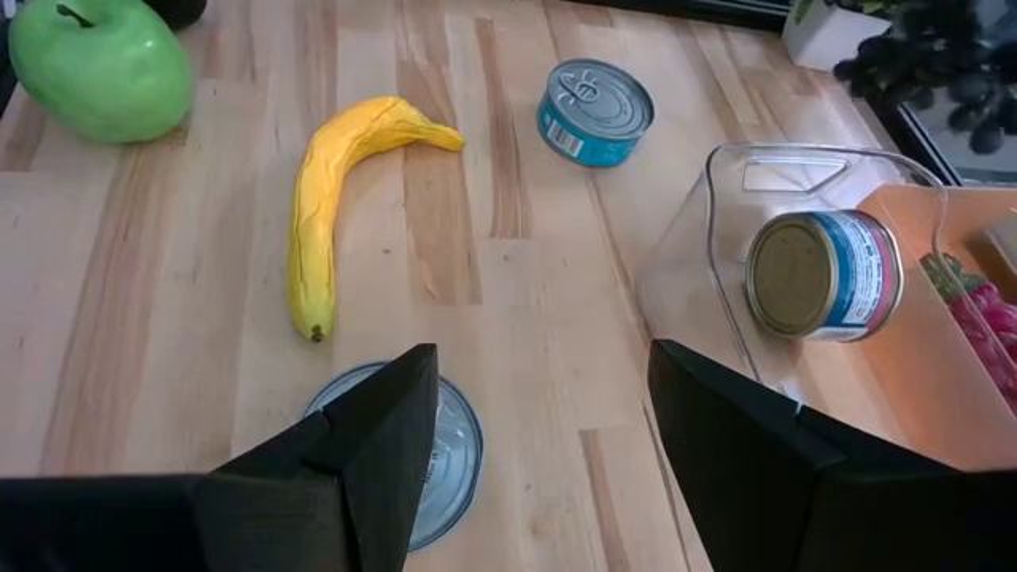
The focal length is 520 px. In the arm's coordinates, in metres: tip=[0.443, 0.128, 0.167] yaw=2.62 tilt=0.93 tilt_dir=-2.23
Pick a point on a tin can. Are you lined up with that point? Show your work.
Tin can: pixel (452, 463)
Where the gripper would land if lowered vertically: (474, 495)
Gap right in the image ≈ -0.011 m
Gap up in the image ≈ 0.013 m
Image right, in the arm's axes = (cos(yaw), sin(yaw)) = (cos(2.62), sin(2.62)) = (-0.867, 0.498)
Image up, in the arm's axes = (-sin(yaw), cos(yaw)) = (-0.498, -0.867)
Move = gap right * image right + gap up * image up = -0.011 * (-0.867, 0.498) + 0.013 * (-0.498, -0.867) = (0.003, -0.017) m
New position = tip + move = (0.443, 0.128) + (0.003, -0.017) = (0.446, 0.111) m
Distance to move = sqrt(0.003^2 + (-0.017)^2) = 0.017 m
Lined up (within 0.02 m)? 0.017 < 0.02, so yes
